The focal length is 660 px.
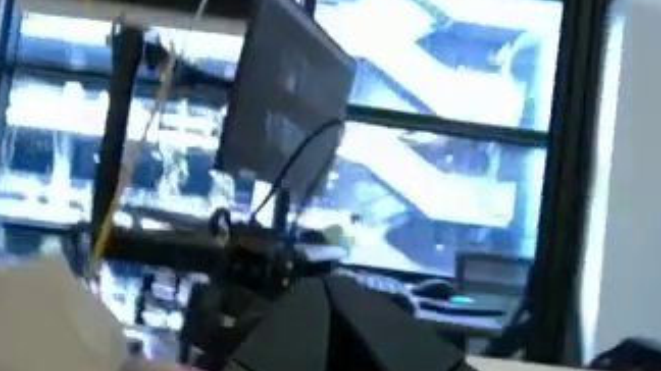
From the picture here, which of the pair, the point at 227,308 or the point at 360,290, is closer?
the point at 360,290

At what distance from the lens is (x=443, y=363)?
0.239ft

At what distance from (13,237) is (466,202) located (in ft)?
8.301

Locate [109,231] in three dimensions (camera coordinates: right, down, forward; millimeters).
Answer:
(-411, 86, 1186)

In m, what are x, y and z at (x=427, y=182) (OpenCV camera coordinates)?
(0.536, -0.015, 3.856)

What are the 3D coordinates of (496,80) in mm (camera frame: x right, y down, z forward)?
(925, -593, 3892)

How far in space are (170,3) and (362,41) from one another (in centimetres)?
109.4

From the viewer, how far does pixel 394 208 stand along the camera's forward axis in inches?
150.88

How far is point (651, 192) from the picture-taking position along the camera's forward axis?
3468mm

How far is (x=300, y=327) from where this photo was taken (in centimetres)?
8.2

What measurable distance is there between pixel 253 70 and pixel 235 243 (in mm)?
613

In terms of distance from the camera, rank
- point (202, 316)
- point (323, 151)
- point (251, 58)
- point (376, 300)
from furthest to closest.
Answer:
point (323, 151) → point (251, 58) → point (202, 316) → point (376, 300)

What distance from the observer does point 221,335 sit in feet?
1.980

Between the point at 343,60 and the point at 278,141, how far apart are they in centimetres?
40.6

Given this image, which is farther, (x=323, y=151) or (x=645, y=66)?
(x=645, y=66)

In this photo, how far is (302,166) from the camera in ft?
4.962

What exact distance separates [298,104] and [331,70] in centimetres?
19.1

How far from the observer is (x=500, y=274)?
8.004 ft

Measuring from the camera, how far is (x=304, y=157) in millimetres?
1520

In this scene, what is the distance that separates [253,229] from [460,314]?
0.637 metres

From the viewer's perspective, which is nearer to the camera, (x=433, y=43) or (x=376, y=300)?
(x=376, y=300)

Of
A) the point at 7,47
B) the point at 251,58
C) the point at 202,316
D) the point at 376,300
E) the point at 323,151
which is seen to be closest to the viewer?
the point at 376,300

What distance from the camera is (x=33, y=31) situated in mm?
3447
